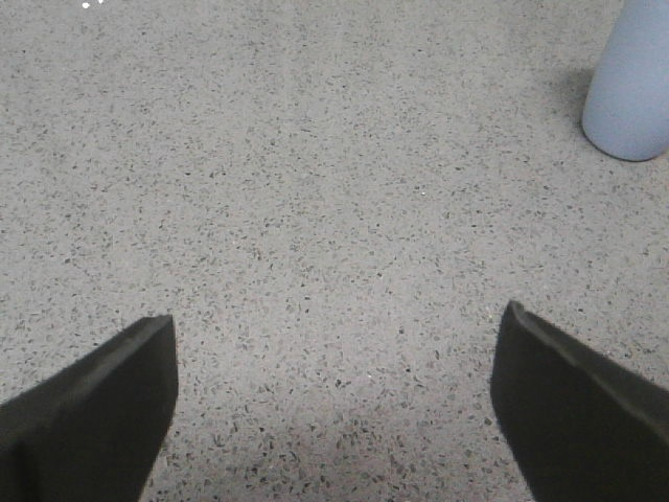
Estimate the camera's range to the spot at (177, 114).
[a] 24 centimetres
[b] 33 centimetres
b
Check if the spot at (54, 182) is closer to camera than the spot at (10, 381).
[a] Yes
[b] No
b
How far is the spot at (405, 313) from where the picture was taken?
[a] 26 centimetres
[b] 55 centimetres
a
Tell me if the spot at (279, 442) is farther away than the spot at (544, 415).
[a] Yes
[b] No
a
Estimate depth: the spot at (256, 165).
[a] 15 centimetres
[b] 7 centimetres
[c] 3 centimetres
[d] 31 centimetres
d
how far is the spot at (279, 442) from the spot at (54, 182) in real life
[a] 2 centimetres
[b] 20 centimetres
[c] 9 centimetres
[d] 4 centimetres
b
